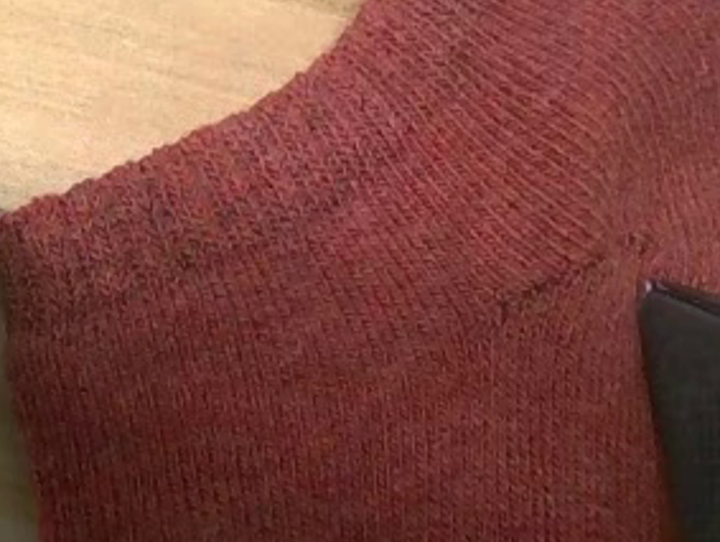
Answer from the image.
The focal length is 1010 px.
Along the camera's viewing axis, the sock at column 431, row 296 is 10.6 centimetres out.
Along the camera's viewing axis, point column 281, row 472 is 9.7 centimetres out.
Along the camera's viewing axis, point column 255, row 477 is 9.6 centimetres out.
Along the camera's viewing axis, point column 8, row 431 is 9.7 centimetres out.
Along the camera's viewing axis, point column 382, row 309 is 10.4 centimetres out.
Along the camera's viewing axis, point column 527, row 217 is 11.0 centimetres out.
